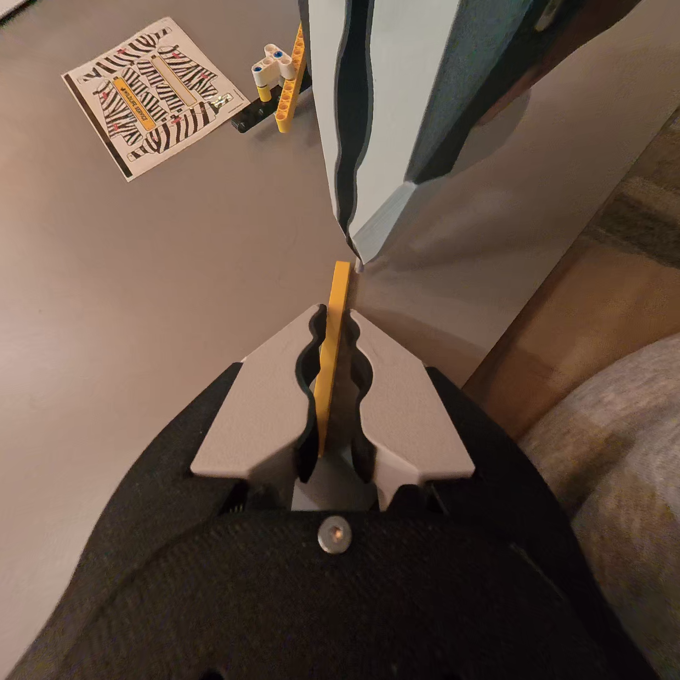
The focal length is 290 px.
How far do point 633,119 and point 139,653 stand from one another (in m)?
0.306

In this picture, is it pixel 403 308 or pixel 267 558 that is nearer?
pixel 267 558

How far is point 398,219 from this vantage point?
0.313ft

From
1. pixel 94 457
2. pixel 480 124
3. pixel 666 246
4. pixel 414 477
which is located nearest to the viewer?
pixel 414 477

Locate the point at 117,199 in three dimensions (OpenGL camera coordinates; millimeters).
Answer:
(-153, 97, -197)

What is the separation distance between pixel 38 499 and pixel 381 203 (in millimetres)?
212

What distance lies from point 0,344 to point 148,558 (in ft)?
0.697

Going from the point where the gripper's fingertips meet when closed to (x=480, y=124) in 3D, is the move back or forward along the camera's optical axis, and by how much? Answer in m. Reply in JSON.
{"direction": "back", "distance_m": 0.069}

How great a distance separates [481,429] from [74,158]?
0.315 meters

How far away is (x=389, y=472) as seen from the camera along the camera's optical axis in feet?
0.227

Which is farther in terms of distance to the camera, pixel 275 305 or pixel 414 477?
pixel 275 305

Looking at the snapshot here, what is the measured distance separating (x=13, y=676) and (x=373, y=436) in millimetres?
67

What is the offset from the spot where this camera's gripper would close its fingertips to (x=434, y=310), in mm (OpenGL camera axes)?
(51, 2, -1)

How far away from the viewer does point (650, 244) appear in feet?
2.860

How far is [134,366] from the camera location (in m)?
0.160

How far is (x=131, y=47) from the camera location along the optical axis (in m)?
0.244

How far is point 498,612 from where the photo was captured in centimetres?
4.2

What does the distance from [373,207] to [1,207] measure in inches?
11.04

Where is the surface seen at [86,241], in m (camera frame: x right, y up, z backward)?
(-0.167, 0.065, -0.188)

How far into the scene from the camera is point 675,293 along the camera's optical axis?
0.488 ft

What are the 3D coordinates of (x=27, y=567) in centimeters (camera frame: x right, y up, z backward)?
(-14.7, -10.7, -13.4)

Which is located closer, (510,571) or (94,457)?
(510,571)

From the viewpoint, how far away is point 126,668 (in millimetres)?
37

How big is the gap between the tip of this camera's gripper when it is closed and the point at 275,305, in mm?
39

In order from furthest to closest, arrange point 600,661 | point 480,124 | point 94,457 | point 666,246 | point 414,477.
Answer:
point 666,246, point 94,457, point 480,124, point 414,477, point 600,661

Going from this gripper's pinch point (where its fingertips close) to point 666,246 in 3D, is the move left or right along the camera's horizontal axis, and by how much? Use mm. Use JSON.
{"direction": "right", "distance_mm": 989}

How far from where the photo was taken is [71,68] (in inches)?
9.60
